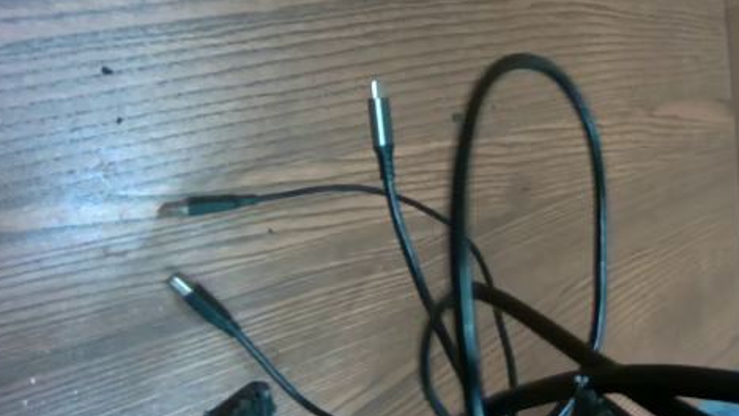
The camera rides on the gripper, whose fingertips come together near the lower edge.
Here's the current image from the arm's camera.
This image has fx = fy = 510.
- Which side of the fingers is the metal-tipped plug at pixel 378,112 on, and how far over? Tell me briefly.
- 3.9 centimetres to the left or so.
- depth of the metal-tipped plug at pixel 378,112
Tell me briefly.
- Estimated at 37.7 centimetres.
